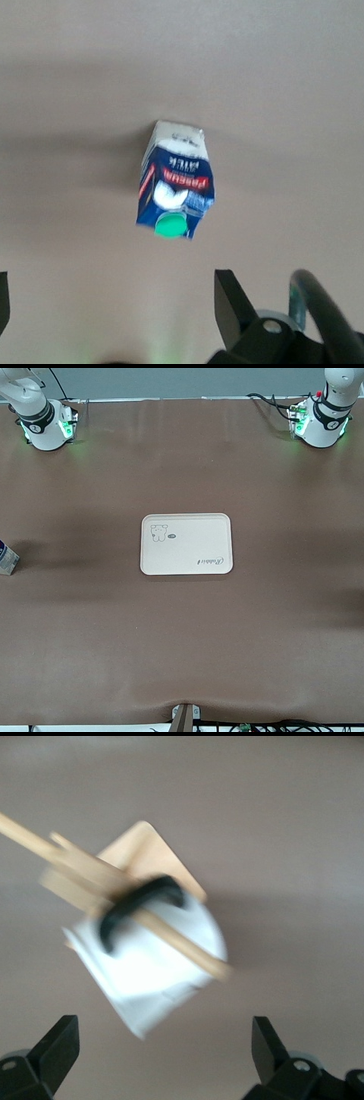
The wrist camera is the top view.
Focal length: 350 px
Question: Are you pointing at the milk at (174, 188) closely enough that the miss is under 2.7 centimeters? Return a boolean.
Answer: false

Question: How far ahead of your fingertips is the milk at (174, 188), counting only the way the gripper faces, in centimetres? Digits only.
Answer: 20.0

